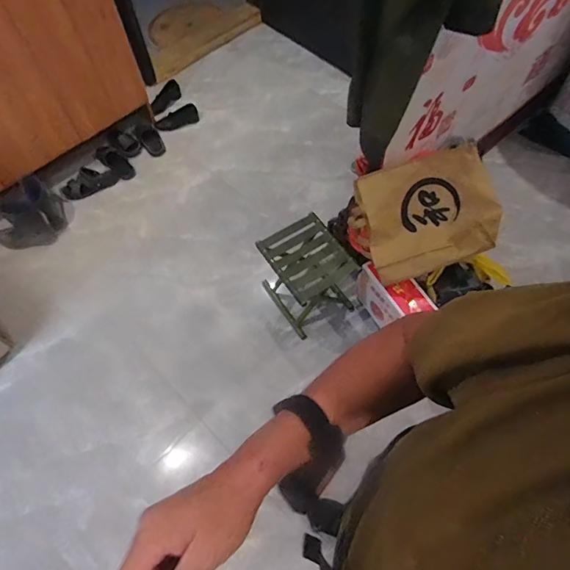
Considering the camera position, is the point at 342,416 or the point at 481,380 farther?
the point at 342,416

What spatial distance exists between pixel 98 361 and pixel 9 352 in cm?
34.7

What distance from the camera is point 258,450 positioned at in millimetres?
333

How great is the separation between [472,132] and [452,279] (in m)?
0.906

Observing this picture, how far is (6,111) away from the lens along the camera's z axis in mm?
1822

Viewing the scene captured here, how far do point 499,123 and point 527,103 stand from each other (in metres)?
0.159

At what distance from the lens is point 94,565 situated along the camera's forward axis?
125.1 cm

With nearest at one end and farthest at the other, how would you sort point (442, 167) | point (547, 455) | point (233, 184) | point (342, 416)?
1. point (547, 455)
2. point (342, 416)
3. point (442, 167)
4. point (233, 184)

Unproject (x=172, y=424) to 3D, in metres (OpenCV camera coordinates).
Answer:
(-0.411, 0.507, 1.504)

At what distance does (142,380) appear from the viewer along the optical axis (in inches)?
61.79

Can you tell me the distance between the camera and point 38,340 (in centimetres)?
170.0

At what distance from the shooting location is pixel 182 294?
171.5 centimetres

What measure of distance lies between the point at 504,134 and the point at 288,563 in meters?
2.108

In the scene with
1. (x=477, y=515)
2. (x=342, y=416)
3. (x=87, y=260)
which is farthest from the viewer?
(x=87, y=260)

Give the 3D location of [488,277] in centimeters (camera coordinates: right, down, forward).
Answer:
(70.6, -2.7, 143.6)

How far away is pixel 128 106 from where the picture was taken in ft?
7.160

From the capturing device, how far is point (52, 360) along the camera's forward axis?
5.409 ft

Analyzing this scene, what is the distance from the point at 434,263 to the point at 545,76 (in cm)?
117.8

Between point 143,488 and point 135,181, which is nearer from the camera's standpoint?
point 143,488

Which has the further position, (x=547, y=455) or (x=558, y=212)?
(x=558, y=212)

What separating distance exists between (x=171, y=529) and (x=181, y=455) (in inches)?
49.72

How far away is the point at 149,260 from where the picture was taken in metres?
1.855

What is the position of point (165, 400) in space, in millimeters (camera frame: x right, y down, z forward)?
(-445, 431, 1540)
